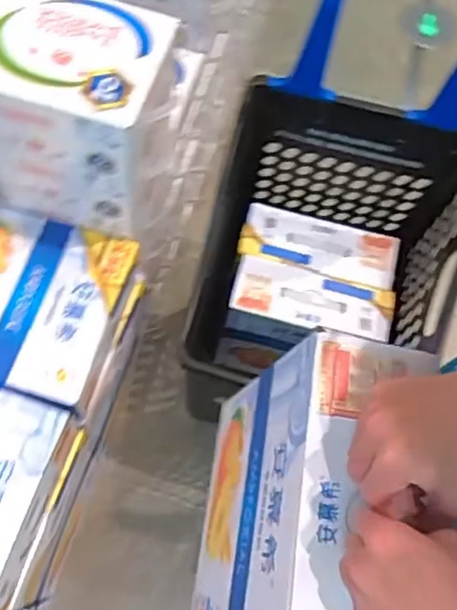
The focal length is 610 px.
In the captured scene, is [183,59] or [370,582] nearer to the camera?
[370,582]

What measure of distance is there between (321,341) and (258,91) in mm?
595

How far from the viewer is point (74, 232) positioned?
0.95 metres

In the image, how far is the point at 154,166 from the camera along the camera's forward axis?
2.837 ft

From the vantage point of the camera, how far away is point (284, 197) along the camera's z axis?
118.6 centimetres

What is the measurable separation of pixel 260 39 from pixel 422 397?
5.386 feet

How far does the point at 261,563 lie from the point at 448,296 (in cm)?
63.7

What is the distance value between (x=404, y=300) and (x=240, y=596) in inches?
28.58

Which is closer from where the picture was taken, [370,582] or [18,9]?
[370,582]

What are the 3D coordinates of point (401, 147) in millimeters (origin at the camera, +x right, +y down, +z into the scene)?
(271, -252, 1024)

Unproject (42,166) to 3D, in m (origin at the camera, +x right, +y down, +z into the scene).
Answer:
(-0.261, -0.191, 0.828)

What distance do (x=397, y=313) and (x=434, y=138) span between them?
0.993ft

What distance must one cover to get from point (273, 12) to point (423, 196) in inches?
38.19

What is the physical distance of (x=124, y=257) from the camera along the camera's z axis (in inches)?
37.01

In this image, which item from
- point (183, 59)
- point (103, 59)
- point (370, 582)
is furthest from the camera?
point (183, 59)

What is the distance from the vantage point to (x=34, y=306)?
90.8cm

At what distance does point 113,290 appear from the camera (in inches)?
35.88

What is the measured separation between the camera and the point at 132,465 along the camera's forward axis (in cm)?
133.5

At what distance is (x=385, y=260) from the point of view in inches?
44.89

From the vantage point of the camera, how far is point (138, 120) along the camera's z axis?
0.71 meters

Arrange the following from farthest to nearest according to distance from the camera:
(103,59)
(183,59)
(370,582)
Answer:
(183,59)
(103,59)
(370,582)

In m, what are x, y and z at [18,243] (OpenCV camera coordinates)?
(-0.337, -0.098, 0.948)
